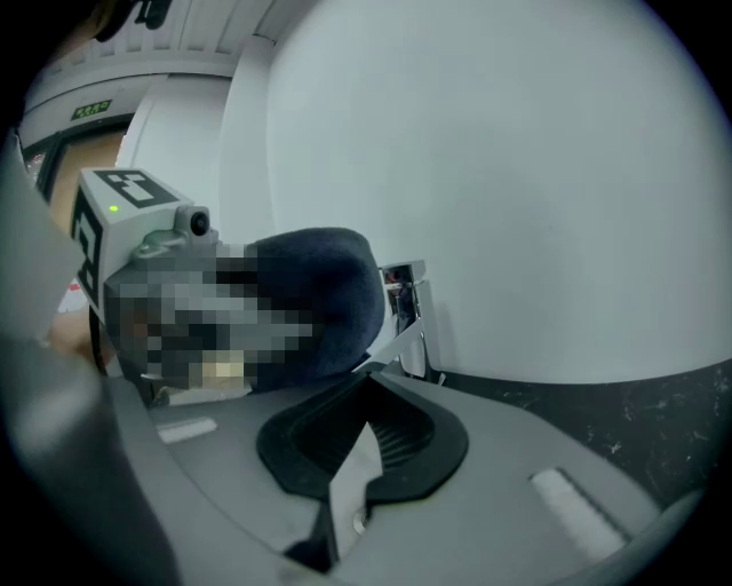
In terms of distance to the camera, between the faucet at (x=407, y=300) and point (x=236, y=197) the larger belongs to point (x=236, y=197).
Judging by eye, point (x=265, y=175) is 55.4 centimetres from the camera.
The camera is separated from point (x=402, y=287) by 18.0 centimetres.
